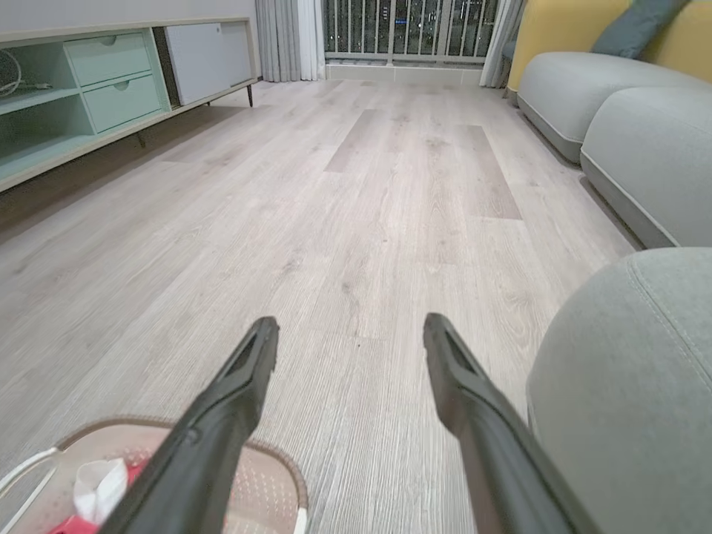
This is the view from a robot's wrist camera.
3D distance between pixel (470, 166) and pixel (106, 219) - 141 centimeters
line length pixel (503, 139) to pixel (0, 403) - 215 centimeters
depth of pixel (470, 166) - 161 centimeters
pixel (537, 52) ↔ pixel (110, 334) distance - 286 centimeters
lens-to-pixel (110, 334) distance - 75 centimeters
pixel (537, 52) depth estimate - 243 centimeters
